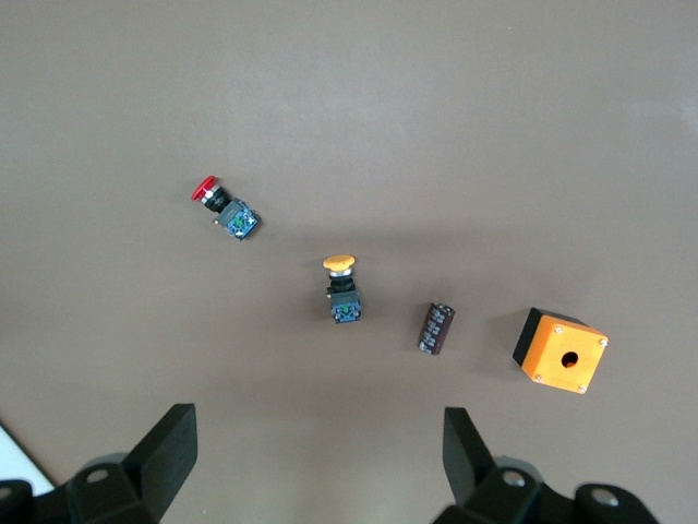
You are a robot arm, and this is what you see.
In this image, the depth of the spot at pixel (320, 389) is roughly 22.7 inches.
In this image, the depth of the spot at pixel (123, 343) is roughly 21.8 inches.
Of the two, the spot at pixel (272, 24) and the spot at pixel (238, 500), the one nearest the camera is the spot at pixel (272, 24).
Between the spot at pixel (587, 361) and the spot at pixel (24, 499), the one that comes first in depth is the spot at pixel (24, 499).
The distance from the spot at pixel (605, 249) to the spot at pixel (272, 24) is 19.3 inches.
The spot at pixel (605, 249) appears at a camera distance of 21.3 inches.
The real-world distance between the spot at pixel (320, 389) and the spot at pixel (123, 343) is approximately 10.5 inches.
